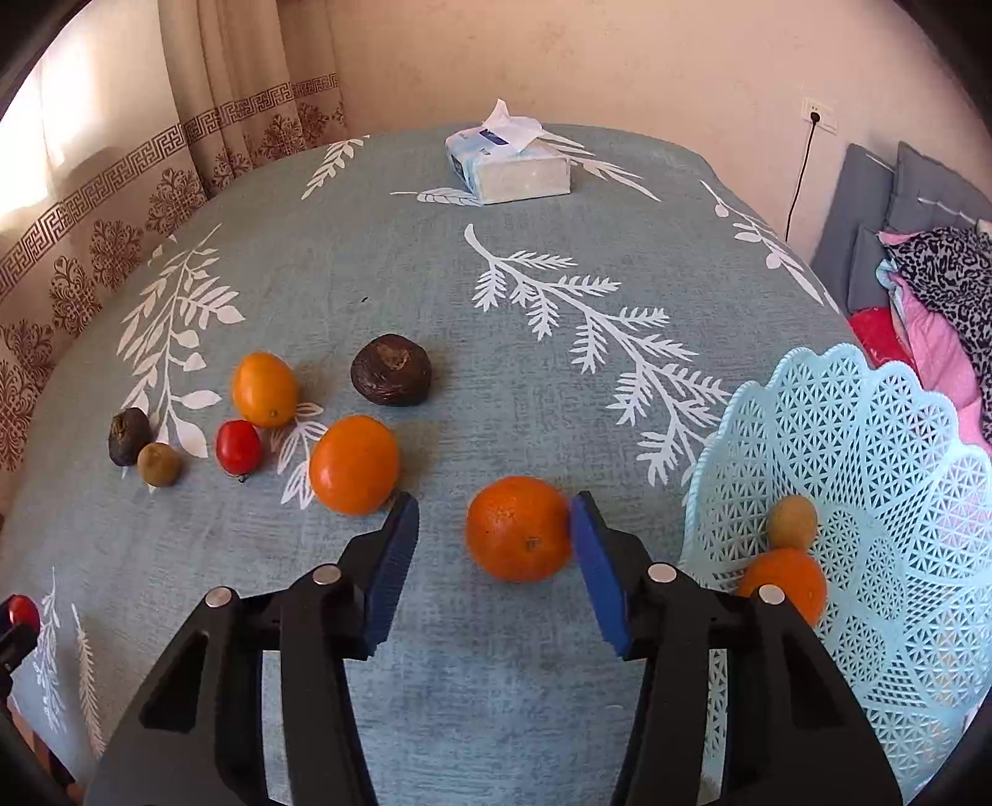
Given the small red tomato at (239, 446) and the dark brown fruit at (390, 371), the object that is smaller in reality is the small red tomato.
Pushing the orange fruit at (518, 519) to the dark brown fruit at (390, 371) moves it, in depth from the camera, farther
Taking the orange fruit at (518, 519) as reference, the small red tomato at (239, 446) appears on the left side in the photo.
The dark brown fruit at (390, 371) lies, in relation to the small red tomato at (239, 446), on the right side of it in the image.
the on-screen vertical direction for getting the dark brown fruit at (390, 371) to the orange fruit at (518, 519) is down
